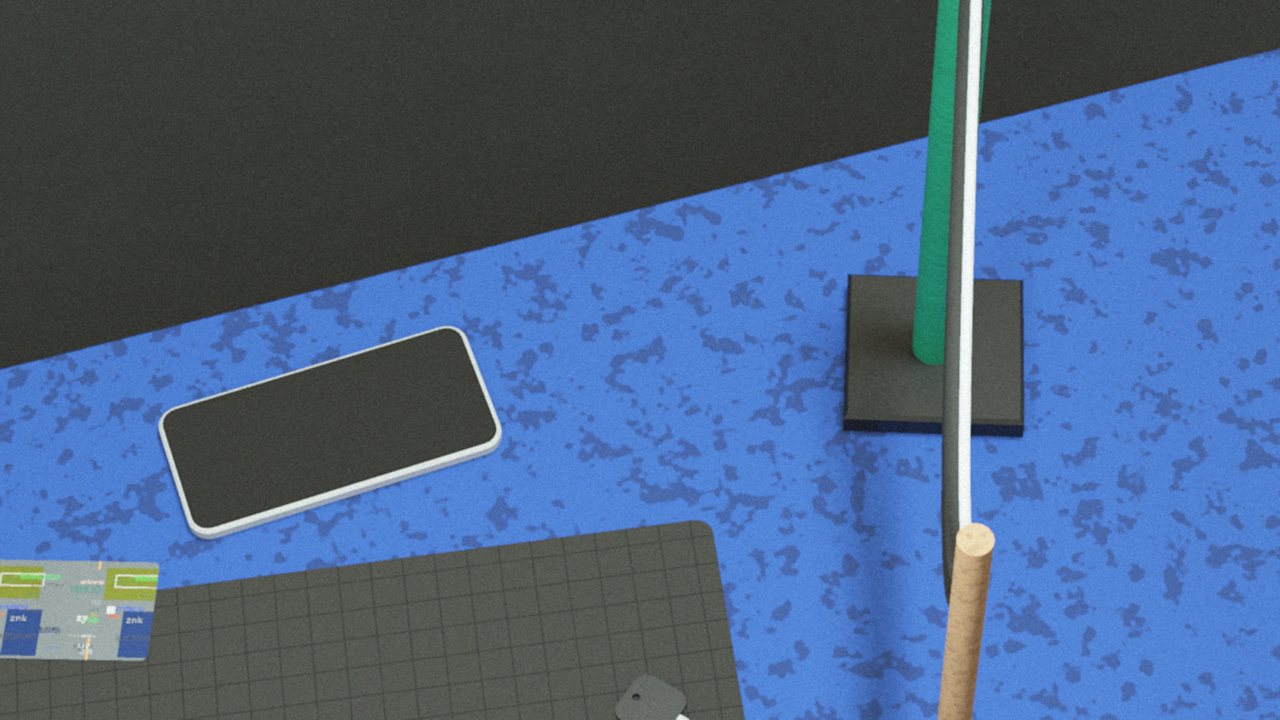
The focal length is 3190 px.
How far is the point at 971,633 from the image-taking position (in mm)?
1163

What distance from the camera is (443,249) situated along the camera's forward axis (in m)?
2.057

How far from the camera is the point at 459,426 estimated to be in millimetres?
1584

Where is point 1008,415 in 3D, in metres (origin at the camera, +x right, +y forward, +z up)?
(0.181, 1.571, -0.027)

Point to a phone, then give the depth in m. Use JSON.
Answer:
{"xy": [329, 432], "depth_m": 1.584}

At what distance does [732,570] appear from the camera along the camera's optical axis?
60.77 inches

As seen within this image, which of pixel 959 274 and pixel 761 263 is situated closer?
pixel 959 274

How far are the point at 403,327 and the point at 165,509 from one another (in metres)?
0.155

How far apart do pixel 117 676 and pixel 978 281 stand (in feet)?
1.544

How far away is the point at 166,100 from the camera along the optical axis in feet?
6.107

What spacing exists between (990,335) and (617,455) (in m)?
0.196

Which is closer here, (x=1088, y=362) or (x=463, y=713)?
(x=463, y=713)

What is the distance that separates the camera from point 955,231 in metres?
1.320

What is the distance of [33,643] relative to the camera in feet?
5.020

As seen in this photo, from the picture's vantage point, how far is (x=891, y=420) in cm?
157.3

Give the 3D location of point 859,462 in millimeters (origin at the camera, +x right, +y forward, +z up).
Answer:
(108, 1576, -51)

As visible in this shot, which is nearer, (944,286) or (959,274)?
(959,274)

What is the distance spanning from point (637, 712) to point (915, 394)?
21.8 cm
